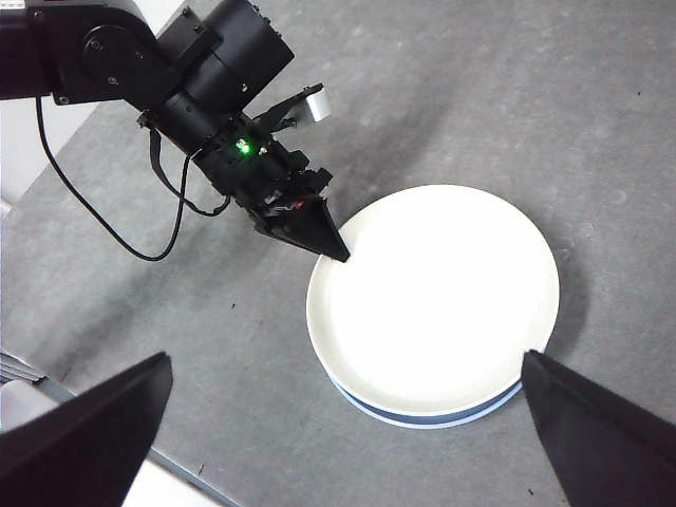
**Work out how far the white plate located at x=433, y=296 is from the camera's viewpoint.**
16.1 inches.

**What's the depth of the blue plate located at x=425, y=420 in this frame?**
14.0 inches.

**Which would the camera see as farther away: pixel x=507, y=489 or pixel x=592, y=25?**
Pixel x=592, y=25.

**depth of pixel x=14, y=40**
11.2 inches.

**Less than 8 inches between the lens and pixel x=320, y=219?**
No.

